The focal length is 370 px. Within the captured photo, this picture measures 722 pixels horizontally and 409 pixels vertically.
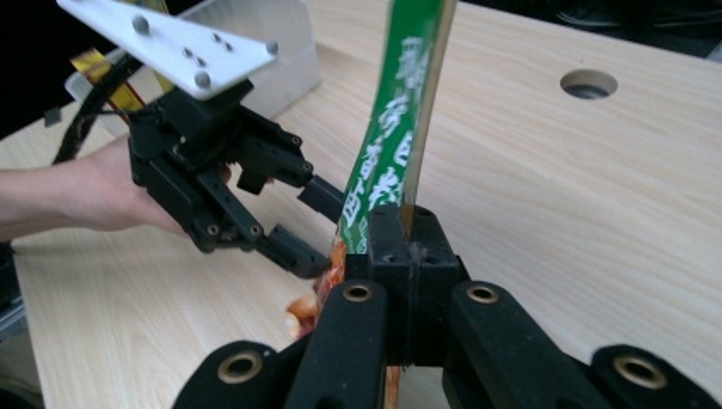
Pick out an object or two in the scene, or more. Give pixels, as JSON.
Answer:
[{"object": "green-and-red seasoning packet", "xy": [394, 145]}]

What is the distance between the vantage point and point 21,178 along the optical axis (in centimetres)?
24.0

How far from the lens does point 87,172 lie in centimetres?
23.1

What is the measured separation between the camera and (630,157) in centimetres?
29.5

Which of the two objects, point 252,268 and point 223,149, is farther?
point 252,268

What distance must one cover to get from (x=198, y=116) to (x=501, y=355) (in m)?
0.179

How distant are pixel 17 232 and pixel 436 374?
0.303 meters

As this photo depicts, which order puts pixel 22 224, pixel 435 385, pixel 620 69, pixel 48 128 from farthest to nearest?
pixel 48 128
pixel 620 69
pixel 22 224
pixel 435 385

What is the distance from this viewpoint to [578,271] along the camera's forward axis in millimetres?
248

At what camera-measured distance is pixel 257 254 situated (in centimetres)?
30.8

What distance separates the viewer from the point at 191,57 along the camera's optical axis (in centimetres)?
17.5

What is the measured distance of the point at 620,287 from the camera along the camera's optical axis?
23.6cm

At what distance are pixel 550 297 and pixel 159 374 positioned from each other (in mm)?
274

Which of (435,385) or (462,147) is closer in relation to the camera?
(435,385)

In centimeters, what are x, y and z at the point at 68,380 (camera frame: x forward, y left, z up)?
(27.0, 21.5, -13.0)

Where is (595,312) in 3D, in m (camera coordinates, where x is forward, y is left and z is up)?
(0.230, -0.147, -0.068)

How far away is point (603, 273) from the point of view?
244 millimetres

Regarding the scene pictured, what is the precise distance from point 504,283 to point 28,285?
1.360 ft
